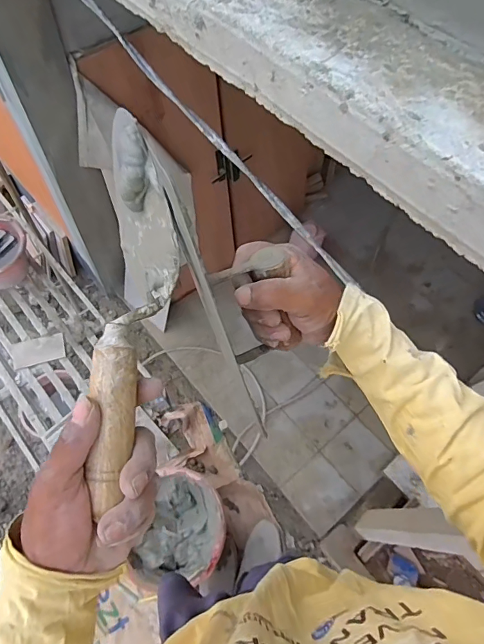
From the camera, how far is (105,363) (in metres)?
0.281

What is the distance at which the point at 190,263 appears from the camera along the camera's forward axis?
9.456ft

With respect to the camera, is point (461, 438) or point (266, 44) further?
point (266, 44)

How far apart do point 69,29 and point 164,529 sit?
196.4cm

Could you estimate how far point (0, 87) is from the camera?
1.791 metres

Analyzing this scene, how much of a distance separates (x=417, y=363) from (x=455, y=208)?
13.7 centimetres

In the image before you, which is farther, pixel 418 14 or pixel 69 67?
pixel 69 67

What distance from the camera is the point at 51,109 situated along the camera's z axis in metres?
1.802

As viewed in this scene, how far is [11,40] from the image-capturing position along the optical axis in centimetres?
153.1

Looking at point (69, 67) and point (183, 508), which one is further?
point (69, 67)

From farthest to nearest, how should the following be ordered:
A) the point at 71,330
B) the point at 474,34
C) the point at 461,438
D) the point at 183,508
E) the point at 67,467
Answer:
the point at 71,330 > the point at 183,508 > the point at 474,34 > the point at 461,438 > the point at 67,467

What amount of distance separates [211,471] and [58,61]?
178.3cm

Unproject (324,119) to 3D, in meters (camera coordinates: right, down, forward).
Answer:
(0.079, -0.200, 0.420)

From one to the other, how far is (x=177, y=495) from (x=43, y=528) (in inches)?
38.20

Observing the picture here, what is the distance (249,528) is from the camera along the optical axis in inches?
49.39

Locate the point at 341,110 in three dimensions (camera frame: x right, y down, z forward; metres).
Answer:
(0.089, -0.197, 0.397)

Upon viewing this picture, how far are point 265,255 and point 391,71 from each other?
210 mm

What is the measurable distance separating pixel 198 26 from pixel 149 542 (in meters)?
1.144

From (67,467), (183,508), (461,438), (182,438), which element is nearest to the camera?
(67,467)

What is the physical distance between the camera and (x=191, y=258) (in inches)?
112.99

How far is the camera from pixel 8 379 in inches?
55.72

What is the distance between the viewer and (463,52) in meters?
0.410

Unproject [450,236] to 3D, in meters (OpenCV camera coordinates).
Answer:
(0.187, -0.079, 0.406)
